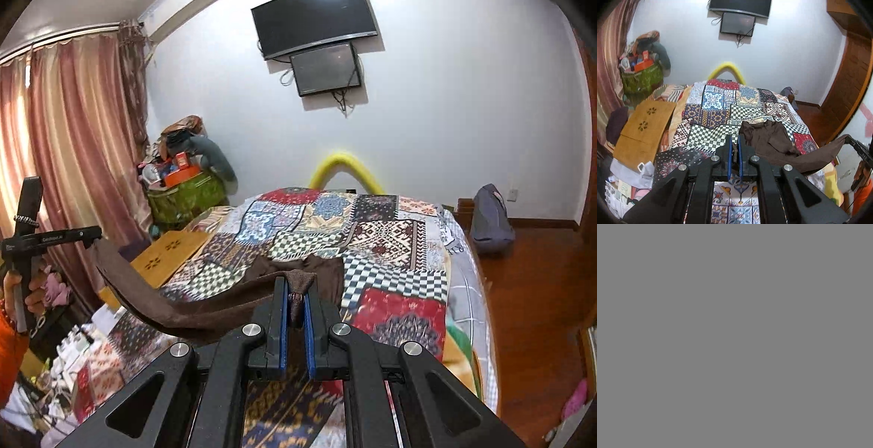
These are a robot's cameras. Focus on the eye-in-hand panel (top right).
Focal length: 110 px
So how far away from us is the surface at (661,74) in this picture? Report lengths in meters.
1.220m
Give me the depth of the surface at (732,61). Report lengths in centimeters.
133.0cm
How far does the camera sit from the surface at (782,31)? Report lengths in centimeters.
103.7cm
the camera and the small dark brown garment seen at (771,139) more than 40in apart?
no
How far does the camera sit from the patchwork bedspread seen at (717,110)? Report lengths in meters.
0.619m
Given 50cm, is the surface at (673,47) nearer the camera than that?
no
